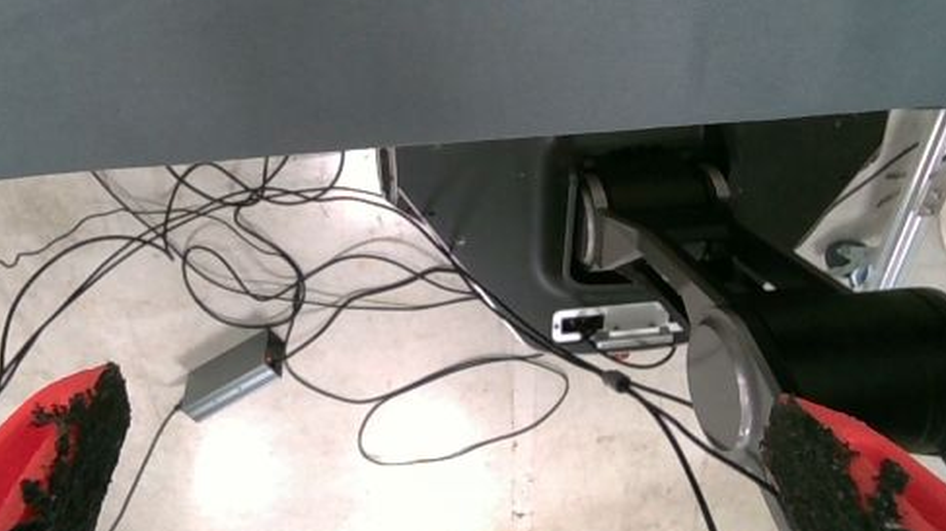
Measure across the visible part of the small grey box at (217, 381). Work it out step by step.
Real size ~ 22.0 cm
Endpoints: (181, 402), (283, 346)
Size in pixels = sqrt((283 - 181)**2 + (402 - 346)**2) = 116 px
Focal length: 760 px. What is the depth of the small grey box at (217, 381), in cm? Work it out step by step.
Depth = focal length * real size / size in pixels = 760 * 22.0 / 116 = 144.1 cm
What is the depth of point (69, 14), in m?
0.228
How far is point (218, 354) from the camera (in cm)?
144.2
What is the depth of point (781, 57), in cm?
24.7
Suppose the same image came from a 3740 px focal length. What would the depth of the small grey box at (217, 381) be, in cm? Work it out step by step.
Depth = focal length * real size / size in pixels = 3740 * 22.0 / 116 = 709.3 cm
